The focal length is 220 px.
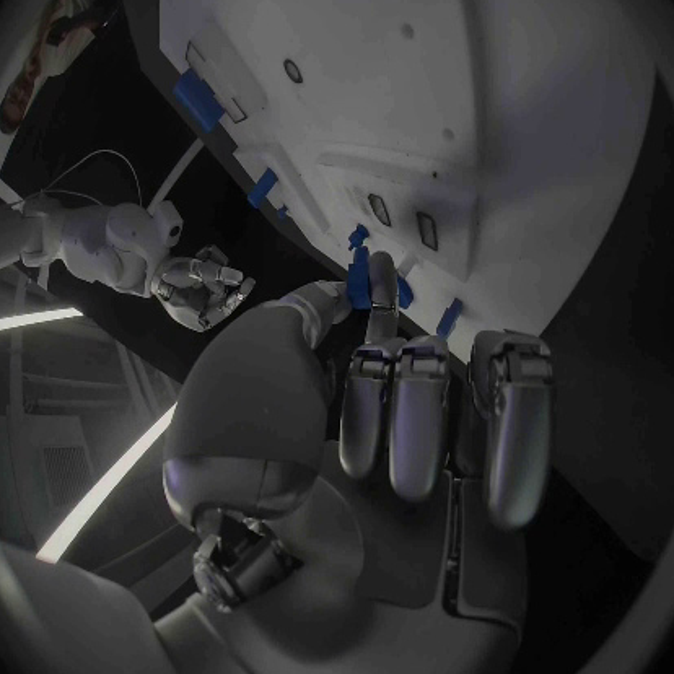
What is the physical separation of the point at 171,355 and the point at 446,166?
1.631 metres

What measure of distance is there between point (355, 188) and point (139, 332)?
1.556m

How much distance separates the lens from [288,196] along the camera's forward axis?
223 millimetres

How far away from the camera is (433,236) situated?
0.342ft

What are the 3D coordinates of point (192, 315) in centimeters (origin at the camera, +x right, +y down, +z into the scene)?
(-21.7, -2.3, 29.1)

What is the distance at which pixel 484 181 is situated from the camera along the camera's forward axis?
0.211 feet

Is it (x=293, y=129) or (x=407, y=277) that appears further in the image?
(x=407, y=277)

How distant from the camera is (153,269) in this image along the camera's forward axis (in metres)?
0.247

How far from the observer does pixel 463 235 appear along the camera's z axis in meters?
0.086

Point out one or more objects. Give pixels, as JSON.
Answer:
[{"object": "knob", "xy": [362, 274]}]

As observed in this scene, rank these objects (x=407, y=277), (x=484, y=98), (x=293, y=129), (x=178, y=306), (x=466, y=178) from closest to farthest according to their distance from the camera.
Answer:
(x=484, y=98) < (x=466, y=178) < (x=293, y=129) < (x=407, y=277) < (x=178, y=306)

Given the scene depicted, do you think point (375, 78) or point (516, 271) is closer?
point (375, 78)

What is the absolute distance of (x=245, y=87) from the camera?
0.105m

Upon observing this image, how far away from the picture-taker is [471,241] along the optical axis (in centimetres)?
8.7

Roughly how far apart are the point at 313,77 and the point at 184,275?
10.71 inches

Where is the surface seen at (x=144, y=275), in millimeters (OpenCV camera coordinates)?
(-284, -66, 246)

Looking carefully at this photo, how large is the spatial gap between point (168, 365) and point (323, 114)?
1.617m

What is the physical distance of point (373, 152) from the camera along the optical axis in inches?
3.93
